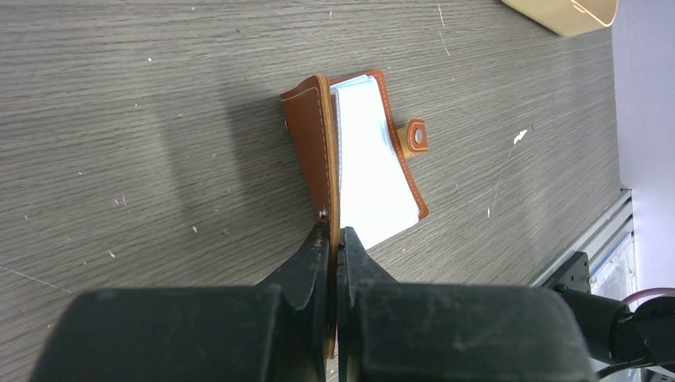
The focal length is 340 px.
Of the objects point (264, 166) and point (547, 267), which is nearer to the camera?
point (264, 166)

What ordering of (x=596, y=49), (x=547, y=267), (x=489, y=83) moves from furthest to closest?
(x=596, y=49) > (x=547, y=267) > (x=489, y=83)

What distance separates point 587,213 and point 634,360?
0.21 meters

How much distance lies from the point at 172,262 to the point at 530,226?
34.2 cm

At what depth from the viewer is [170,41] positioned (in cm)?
15.4

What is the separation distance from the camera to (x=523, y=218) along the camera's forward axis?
347 mm

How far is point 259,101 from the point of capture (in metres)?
0.18

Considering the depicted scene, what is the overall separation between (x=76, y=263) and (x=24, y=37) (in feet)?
0.29

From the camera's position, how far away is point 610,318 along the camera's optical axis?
316 millimetres

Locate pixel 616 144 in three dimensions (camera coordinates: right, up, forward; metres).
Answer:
(0.415, 0.073, 0.506)

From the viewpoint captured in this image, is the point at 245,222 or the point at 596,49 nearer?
the point at 245,222

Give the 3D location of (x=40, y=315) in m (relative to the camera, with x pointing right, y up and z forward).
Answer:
(-0.115, -0.047, 0.131)

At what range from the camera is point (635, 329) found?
0.29 m

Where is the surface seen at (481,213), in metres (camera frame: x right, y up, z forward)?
(0.128, -0.018, 0.304)

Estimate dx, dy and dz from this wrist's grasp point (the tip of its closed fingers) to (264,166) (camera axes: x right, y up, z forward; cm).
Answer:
(-3.6, 3.2, 3.4)

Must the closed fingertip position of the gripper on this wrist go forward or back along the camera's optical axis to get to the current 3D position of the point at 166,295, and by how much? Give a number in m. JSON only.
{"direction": "back", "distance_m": 0.116}

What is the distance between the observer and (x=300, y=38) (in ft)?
0.63

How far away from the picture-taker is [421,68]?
9.89 inches

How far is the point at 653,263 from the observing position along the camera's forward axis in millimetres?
552

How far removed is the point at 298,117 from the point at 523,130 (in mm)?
265

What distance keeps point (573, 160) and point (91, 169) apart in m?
0.48

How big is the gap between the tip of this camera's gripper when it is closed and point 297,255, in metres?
0.04

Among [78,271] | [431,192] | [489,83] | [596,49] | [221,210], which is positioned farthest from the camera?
[596,49]

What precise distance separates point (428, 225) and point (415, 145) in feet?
0.23

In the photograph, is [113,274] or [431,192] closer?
[113,274]

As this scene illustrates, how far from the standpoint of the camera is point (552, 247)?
391mm

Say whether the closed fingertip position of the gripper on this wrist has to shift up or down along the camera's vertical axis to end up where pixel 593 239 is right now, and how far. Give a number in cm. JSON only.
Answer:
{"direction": "down", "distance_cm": 4.5}
